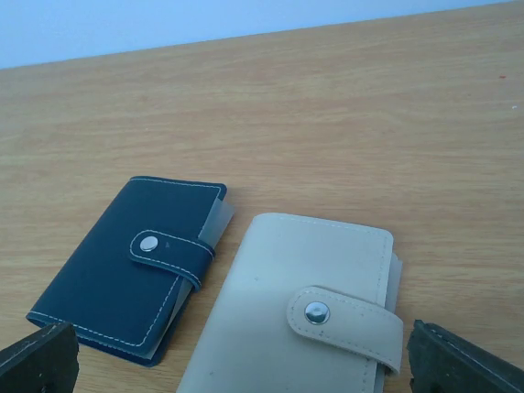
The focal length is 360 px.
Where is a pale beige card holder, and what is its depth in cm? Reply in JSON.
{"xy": [301, 330], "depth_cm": 14.1}
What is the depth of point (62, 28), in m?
0.43
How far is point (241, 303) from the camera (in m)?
0.16
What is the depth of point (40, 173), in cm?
29.2
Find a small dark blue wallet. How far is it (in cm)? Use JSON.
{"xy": [136, 268], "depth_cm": 18.1}
